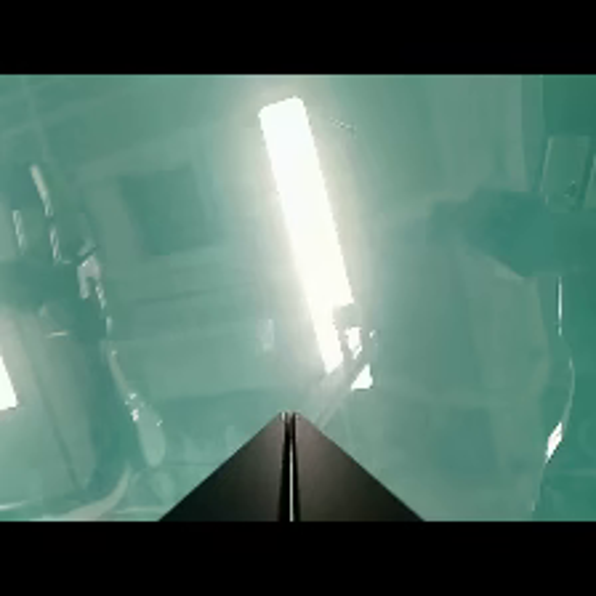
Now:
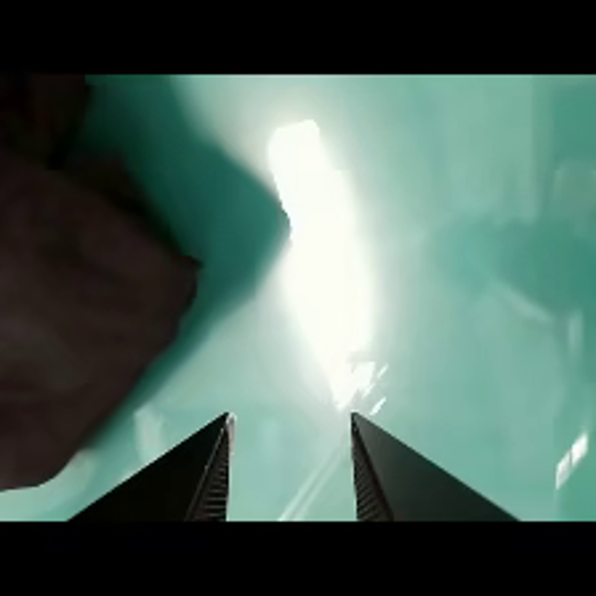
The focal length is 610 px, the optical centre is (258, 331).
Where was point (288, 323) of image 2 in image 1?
[275, 224]
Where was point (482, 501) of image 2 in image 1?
on the gripper
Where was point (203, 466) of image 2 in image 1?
on the gripper
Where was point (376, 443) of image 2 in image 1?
on the gripper
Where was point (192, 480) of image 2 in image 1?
on the gripper
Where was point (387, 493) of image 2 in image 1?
on the gripper
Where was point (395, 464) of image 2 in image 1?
on the gripper
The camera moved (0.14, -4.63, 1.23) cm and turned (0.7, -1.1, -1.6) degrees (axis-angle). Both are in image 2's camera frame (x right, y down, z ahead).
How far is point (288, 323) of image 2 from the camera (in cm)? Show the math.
In image 1: (275, 224)
Lens distortion: small
With the camera's turn undone = (275, 224) rotated by (-0.7, 1.1, 1.6) degrees = (290, 232)
Disparity in y = 232 − 323 = -91 px
Pixels from centre = 232 − 331 = -99 px
Depth = (focal length × move down − pixels from centre × move ahead) ÷ disparity = (610 × (-4.63) − (-99) × 1.23) ÷ (-91) = (-2824.3 − (-121.77)) ÷ (-91) = -2702.53 ÷ (-91) = 29.7 cm
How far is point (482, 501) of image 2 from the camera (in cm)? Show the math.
In image 1: it moves with the camera, so can't triangulate
Estimated depth ≈ 11.2 cm
